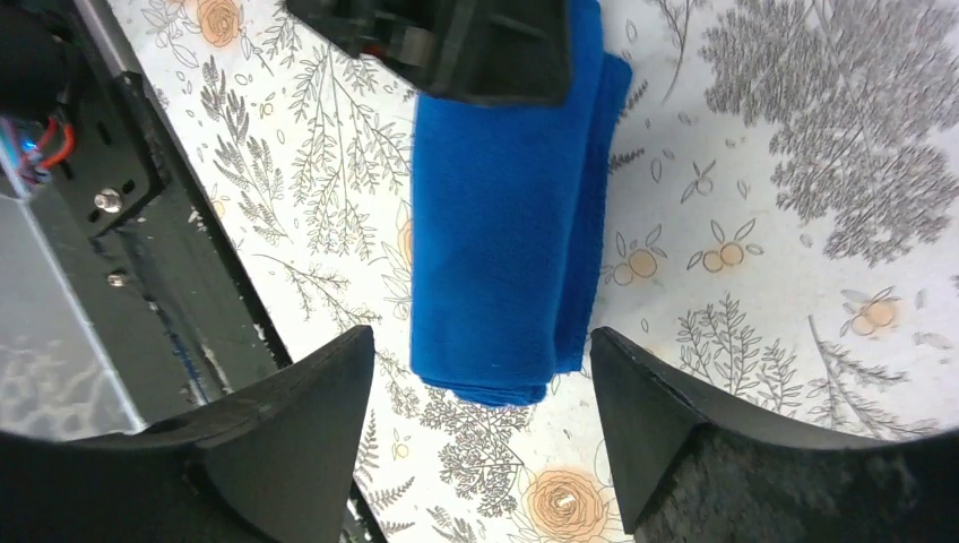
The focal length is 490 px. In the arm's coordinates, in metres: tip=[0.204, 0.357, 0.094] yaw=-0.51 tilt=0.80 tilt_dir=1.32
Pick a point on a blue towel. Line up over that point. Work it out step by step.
Blue towel: at (510, 163)
Going straight down, the gripper lands at: (505, 313)
Gap right in the image ≈ 0.002 m
Gap up in the image ≈ 0.054 m
Image right, in the arm's axes = (cos(yaw), sin(yaw)) = (cos(-0.51), sin(-0.51)) = (0.873, -0.488)
Image up, in the arm's axes = (-sin(yaw), cos(yaw)) = (0.488, 0.873)
Move = gap right × image right + gap up × image up = 0.002 × (0.873, -0.488) + 0.054 × (0.488, 0.873) = (0.028, 0.046) m
Target = tip + move = (0.204, 0.357) + (0.028, 0.046) = (0.232, 0.403) m
Length of the move = √(0.028² + 0.046²) = 0.054 m
Lined up before moving (within 0.02 m)? 0.054 ≥ 0.02, so no
